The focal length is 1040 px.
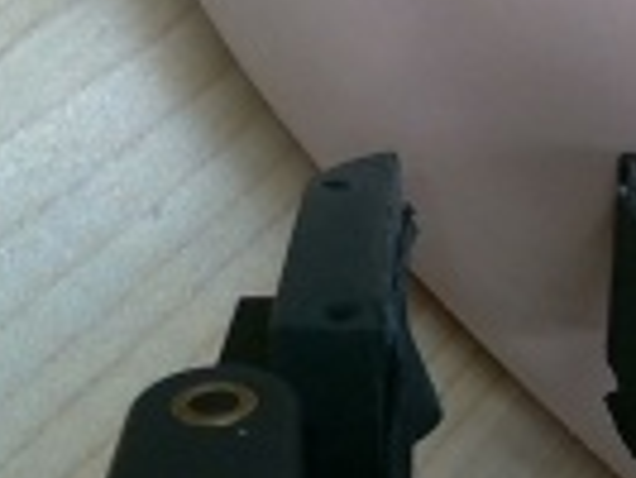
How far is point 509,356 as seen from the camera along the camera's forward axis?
0.396 feet

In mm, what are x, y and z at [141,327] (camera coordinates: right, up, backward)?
(-21, -11, -126)

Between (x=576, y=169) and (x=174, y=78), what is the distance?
6.1cm

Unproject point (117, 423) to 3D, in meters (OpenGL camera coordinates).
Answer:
(-0.023, -0.021, -0.123)

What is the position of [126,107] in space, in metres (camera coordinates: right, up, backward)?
(-0.024, 0.017, -0.133)

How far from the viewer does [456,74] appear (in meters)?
0.097

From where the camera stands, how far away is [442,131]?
10.1cm

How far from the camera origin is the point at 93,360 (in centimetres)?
12.4

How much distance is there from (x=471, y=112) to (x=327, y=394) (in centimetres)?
3.6

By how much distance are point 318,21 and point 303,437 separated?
1.96 inches

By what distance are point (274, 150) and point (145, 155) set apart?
17 mm

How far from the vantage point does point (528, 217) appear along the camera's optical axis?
0.101 m

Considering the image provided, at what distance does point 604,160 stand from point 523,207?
0.011m

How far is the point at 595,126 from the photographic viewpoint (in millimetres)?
91

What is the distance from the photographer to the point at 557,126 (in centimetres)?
9.3

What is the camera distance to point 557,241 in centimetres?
10.1

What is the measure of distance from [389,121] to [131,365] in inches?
1.73

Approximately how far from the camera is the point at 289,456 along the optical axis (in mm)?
66
